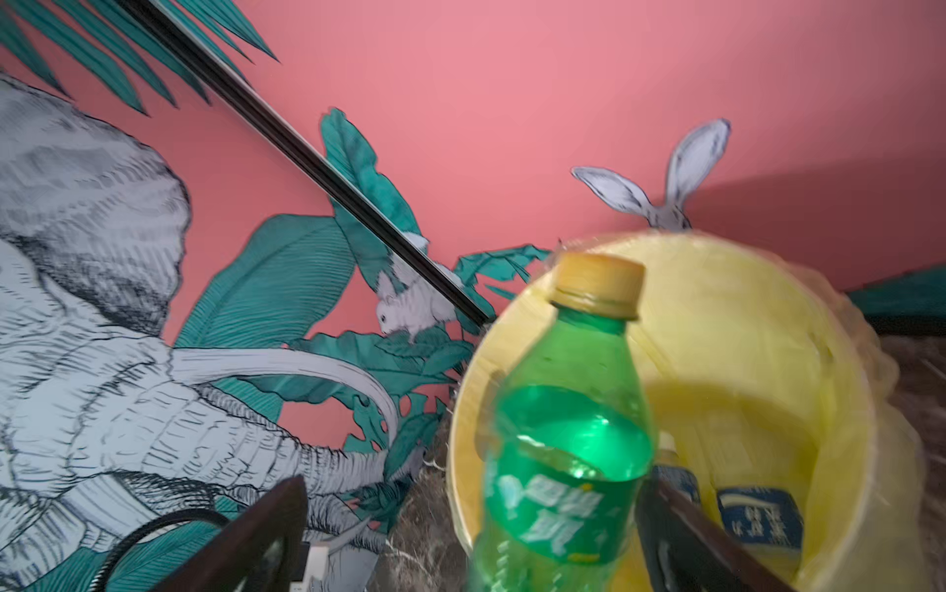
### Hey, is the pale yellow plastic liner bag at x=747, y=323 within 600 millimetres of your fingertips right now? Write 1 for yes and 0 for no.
1

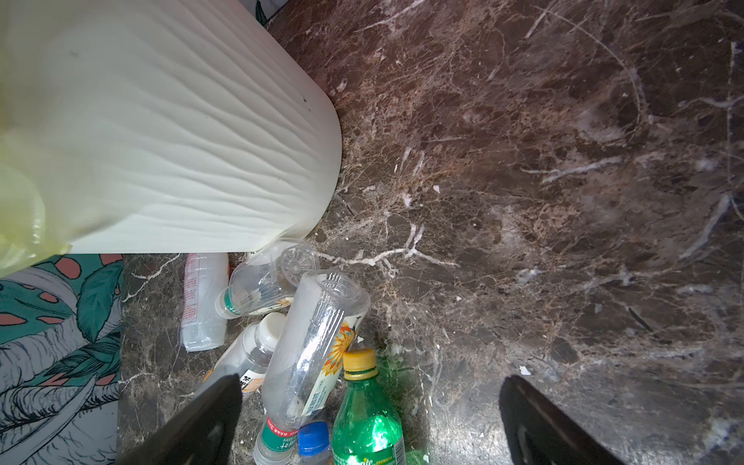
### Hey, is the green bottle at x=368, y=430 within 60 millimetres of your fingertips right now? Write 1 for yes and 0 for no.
0

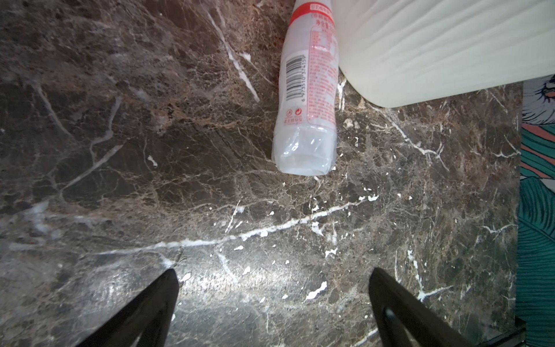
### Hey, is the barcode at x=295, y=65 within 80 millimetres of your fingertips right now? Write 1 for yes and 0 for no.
0

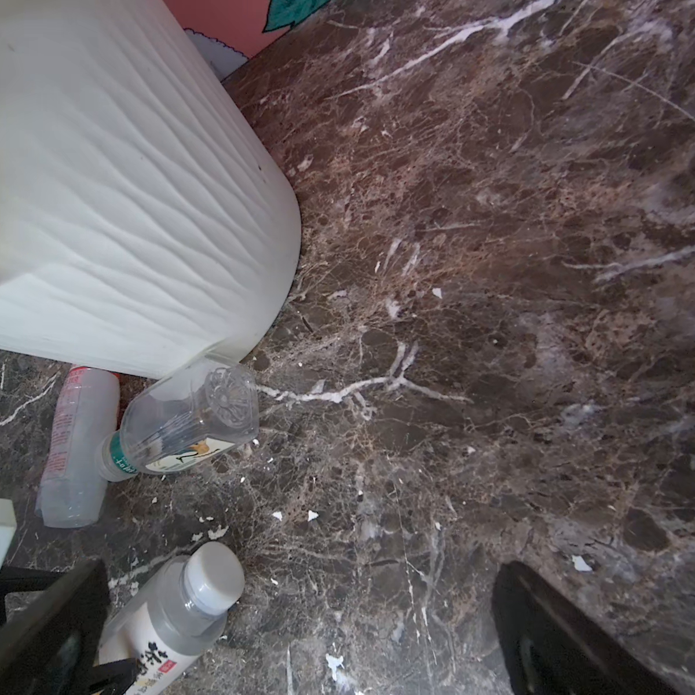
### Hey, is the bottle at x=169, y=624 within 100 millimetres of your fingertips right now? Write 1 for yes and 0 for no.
0

